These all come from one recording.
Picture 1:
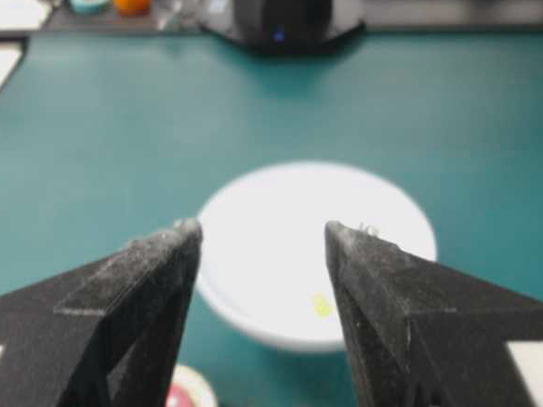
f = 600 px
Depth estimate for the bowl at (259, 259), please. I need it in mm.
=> 438 mm
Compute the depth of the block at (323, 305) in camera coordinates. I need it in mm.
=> 409 mm
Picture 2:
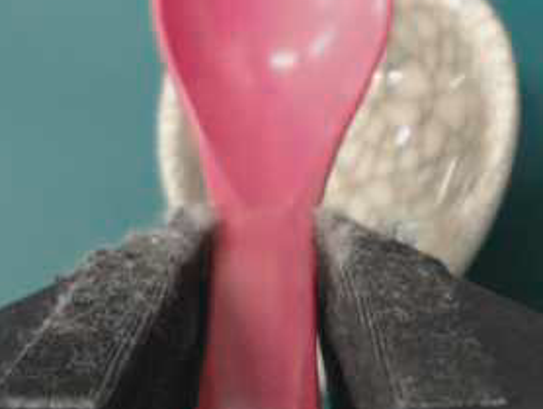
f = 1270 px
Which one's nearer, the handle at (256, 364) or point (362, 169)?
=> the handle at (256, 364)
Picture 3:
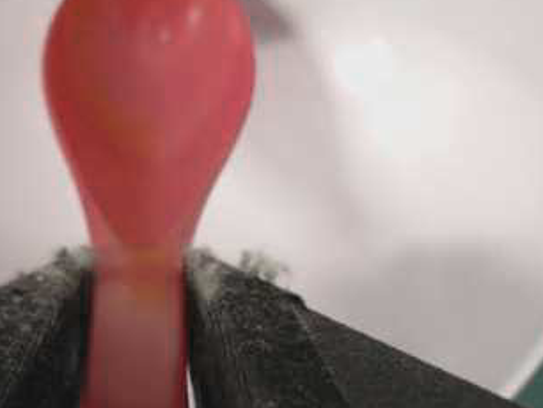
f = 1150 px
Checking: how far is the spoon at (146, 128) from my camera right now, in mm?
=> 167 mm
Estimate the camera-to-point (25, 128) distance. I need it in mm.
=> 228 mm
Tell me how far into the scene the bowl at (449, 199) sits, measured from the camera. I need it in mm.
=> 205 mm
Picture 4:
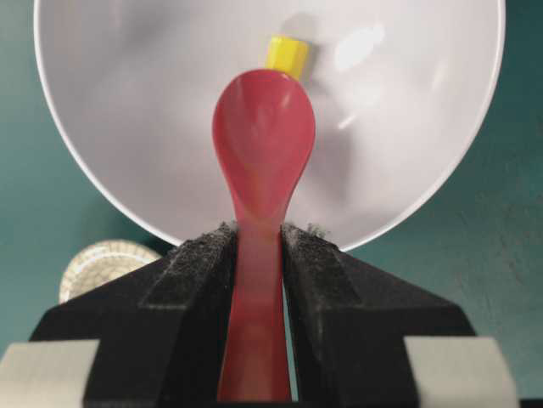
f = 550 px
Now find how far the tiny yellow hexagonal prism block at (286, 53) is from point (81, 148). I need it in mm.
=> 85 mm
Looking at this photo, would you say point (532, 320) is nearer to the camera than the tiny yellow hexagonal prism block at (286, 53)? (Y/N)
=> N
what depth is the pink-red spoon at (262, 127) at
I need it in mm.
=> 178 mm
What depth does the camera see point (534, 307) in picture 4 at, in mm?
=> 254 mm
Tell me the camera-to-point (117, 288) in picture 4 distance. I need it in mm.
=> 94 mm
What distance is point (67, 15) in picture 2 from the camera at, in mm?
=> 289 mm
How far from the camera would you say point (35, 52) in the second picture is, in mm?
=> 283 mm
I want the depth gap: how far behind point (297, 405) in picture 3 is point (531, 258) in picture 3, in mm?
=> 93 mm
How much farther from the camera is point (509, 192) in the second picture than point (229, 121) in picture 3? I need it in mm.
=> 69 mm
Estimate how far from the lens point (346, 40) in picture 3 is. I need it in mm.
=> 225 mm
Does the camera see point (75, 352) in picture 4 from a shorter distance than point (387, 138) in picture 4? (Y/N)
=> Y
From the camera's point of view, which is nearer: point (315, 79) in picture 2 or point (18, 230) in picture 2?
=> point (315, 79) in picture 2
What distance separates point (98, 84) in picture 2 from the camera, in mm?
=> 274 mm
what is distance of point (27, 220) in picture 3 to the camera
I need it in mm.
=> 228 mm
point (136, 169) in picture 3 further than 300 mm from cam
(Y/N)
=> N
